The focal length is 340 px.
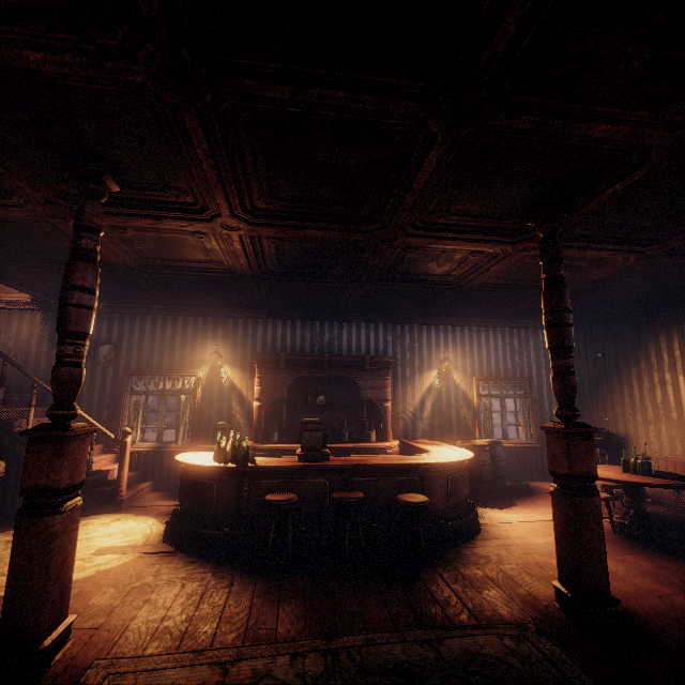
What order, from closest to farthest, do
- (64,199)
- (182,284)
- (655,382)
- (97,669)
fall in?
(97,669), (64,199), (182,284), (655,382)

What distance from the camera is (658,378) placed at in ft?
22.1

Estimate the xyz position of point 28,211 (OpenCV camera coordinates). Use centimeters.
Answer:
(-352, -147, 384)

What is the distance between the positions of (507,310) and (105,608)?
8.33m

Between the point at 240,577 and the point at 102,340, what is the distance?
20.2ft

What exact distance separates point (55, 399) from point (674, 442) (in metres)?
9.38

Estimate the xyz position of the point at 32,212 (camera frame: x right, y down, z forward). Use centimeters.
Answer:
(-349, -146, 386)

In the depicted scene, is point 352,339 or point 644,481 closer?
point 644,481

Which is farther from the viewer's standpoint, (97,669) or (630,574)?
(630,574)

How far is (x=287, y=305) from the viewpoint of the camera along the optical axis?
763 cm

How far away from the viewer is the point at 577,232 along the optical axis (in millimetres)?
4238

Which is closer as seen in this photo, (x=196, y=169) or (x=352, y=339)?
(x=196, y=169)

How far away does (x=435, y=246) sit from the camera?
15.3 feet

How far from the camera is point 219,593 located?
11.1ft

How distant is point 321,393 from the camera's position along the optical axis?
24.8ft

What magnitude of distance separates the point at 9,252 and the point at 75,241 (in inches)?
128

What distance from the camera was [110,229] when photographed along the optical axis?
4.24 meters

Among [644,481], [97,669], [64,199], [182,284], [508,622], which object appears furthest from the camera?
[182,284]

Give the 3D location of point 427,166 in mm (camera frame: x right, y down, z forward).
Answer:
(758, -1569, 3053)

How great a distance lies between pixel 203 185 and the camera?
132 inches

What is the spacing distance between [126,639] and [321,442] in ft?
9.75

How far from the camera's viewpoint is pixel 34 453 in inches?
101

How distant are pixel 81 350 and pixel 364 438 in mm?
5651
